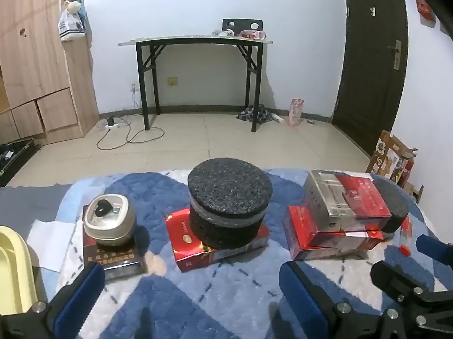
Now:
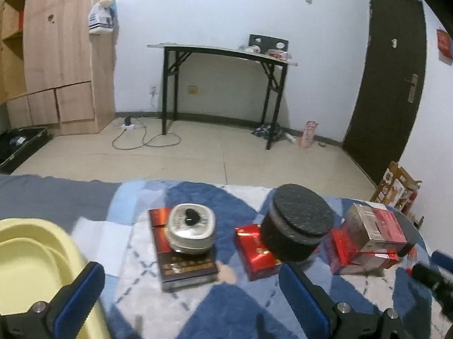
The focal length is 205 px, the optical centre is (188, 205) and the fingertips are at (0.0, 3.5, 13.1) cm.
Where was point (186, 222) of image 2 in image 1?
[98, 213]
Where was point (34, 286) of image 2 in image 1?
out of view
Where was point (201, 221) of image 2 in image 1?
[113, 210]
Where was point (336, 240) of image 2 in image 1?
[295, 219]
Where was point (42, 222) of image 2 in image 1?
[2, 228]
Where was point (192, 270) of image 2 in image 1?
[113, 262]
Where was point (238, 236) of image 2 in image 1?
[167, 223]
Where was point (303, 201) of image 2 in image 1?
[222, 176]
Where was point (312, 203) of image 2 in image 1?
[235, 177]
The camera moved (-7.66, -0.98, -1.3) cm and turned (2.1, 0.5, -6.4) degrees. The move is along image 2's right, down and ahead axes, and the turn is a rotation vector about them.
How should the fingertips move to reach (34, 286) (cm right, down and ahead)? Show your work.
Match in image 1: out of view, so can't triangulate
Depth by eye ≈ 16.5 cm
Right of the camera ≈ -16.9 cm
Down from the camera ≈ 8.9 cm
Offset = (right, down, depth) − fingertips = (-16.9, 8.9, 16.5) − (0.0, 3.5, 13.1) = (-16.9, 5.4, 3.4) cm
If I closed now, would that point be between the fingertips? no
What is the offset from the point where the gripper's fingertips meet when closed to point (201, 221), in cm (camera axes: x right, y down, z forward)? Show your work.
Match in image 1: (113, 210)
Lens distortion: small
With the camera's turn undone = (113, 210) rotated by (-2.1, -0.5, 6.4) degrees = (110, 209)
Disparity in x = 110 − 201 = -91 px
Pixels from centre = 110 − 188 = -78 px
Depth = (focal length × move right − pixels from centre × move ahead) ÷ disparity = (205 × (-7.66) − (-78) × (-1.3)) ÷ (-91) = (-1570.3 − 101.4) ÷ (-91) = -1671.7 ÷ (-91) = 18.4 cm
Right of the camera = (x − centre x) × depth ÷ focal length = (201 − 188) × 18.4 ÷ 205 = 1.2 cm
Down from the camera = (y − centre y) × depth ÷ focal length = (221 − 205) × 18.4 ÷ 205 = 1.4 cm
Offset = (right, down, depth) − fingertips = (1.2, 1.4, 18.4) − (0.0, 3.5, 13.1) = (1.2, -2.1, 5.3) cm
If I closed now, would that point be between the fingertips? no
